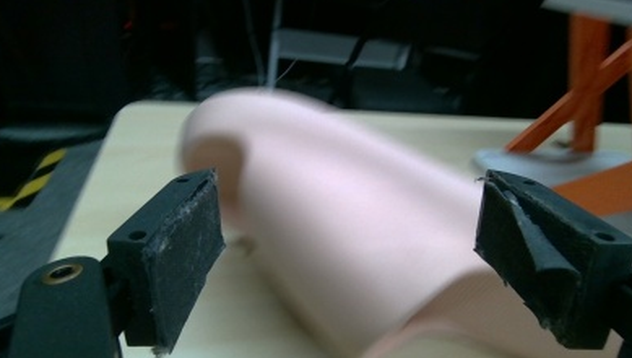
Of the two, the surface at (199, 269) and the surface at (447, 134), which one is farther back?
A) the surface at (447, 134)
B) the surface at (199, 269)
A
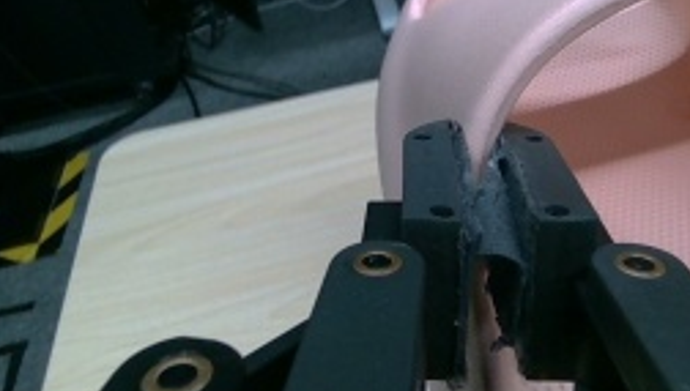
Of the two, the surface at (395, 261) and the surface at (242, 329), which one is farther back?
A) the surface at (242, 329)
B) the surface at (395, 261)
A
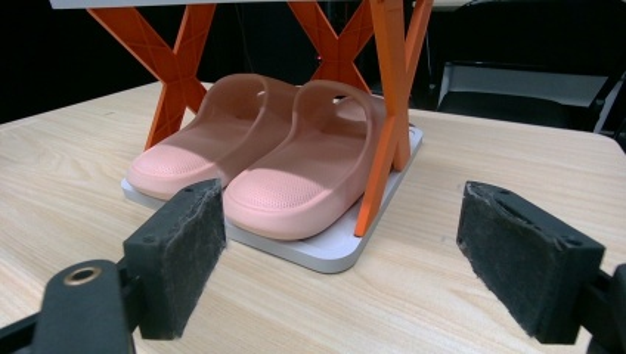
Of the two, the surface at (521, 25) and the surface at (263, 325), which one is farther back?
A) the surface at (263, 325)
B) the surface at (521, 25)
B
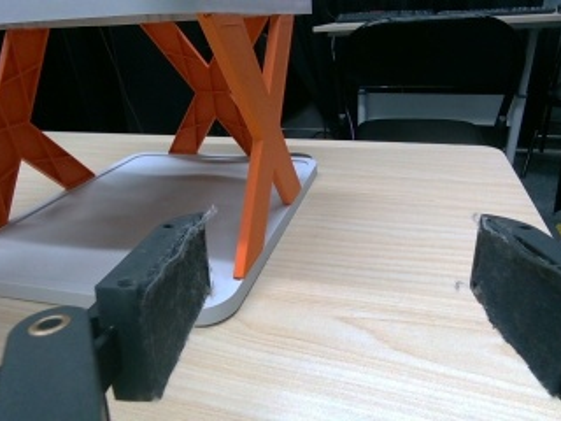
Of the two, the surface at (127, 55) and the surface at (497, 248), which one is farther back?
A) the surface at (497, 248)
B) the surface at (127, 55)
B
